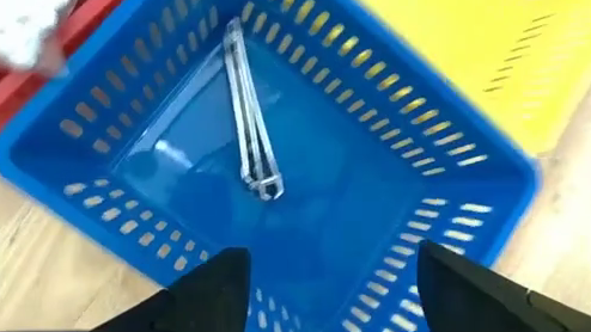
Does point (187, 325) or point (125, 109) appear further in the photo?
point (125, 109)

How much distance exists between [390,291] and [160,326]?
5.02 inches

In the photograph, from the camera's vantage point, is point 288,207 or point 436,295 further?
point 288,207

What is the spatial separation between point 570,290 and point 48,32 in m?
0.282

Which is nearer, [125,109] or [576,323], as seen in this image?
[576,323]

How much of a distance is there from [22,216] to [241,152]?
0.093 metres

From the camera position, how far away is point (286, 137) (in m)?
0.182

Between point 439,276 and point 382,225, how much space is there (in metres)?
0.101

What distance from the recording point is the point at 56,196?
0.359 feet

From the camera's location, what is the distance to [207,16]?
0.502ft

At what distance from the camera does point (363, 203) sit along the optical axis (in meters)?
0.189

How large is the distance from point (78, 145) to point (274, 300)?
0.102 m

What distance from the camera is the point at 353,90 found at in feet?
0.556

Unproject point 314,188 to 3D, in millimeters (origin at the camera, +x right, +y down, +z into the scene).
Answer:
(9, 11, 184)

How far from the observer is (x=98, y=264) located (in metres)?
0.160

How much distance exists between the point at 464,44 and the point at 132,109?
165 mm

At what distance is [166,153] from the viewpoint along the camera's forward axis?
0.555 ft

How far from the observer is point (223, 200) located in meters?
0.176

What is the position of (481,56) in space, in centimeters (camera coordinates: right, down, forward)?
(9.6, -5.6, 20.2)

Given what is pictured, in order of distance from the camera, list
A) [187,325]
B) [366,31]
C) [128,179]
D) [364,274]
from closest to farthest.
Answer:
[187,325] < [366,31] < [128,179] < [364,274]

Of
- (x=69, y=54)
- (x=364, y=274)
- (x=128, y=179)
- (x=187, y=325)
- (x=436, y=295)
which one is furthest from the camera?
(x=364, y=274)

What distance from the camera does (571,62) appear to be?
0.522 ft

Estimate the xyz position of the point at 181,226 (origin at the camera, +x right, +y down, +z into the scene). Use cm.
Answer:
(-5.0, 2.6, 16.7)
